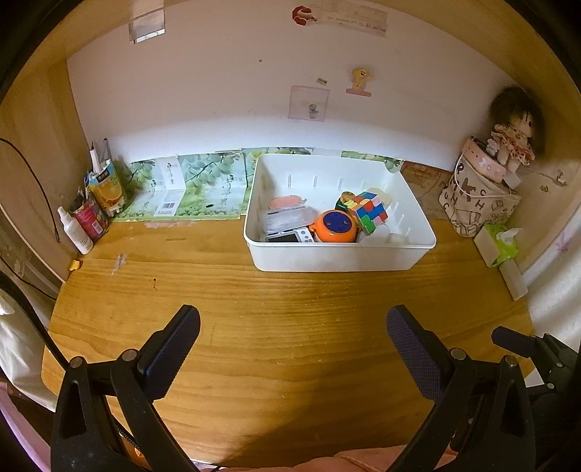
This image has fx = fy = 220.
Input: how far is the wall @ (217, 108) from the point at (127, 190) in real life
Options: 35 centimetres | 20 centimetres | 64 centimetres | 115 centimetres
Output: 35 centimetres
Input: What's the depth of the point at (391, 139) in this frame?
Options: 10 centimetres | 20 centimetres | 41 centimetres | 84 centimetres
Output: 41 centimetres
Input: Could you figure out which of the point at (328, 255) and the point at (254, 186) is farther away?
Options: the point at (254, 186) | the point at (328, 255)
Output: the point at (254, 186)
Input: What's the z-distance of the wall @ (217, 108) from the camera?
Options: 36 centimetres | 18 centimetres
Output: 36 centimetres
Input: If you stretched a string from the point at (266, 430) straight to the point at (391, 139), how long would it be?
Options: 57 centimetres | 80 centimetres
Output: 57 centimetres
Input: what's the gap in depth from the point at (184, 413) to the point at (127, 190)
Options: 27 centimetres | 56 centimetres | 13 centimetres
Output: 27 centimetres
